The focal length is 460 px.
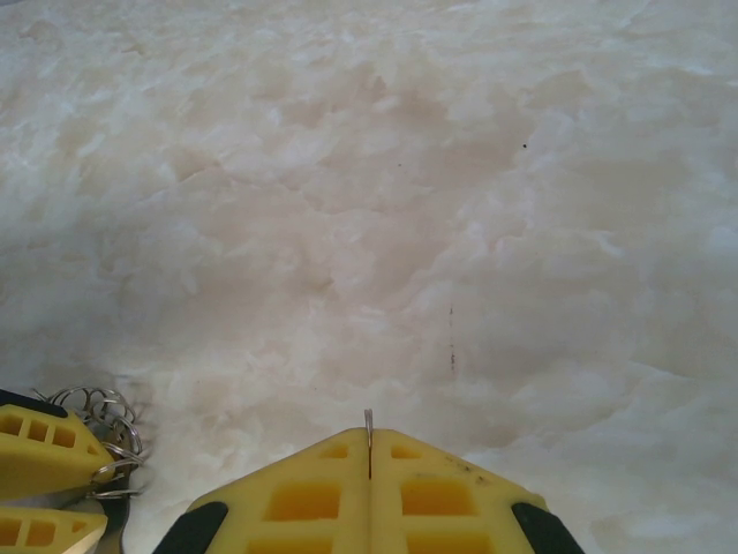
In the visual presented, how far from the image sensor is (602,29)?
0.28m

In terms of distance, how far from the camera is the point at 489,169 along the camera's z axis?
25.4 cm

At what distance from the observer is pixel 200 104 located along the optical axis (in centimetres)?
34.2

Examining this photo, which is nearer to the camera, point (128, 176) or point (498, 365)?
point (498, 365)

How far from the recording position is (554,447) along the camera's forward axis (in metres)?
0.19

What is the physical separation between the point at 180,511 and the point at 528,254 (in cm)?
21.3

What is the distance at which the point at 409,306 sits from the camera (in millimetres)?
232

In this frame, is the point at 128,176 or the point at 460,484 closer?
the point at 460,484

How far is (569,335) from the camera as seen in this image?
20.7 cm

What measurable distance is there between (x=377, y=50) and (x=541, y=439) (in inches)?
10.65

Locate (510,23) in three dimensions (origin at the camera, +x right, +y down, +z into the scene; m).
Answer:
(0.093, -0.170, 0.297)

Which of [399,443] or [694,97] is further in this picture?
[694,97]

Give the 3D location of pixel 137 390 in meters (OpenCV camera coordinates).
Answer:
(-0.130, 0.061, 0.252)

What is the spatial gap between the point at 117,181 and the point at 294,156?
5.53 inches

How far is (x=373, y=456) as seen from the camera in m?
0.08

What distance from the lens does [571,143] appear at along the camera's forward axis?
0.25 metres

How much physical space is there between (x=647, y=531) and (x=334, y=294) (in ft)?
0.56

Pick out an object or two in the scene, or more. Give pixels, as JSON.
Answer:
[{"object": "keyring", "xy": [110, 411]}, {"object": "key", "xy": [369, 418]}]
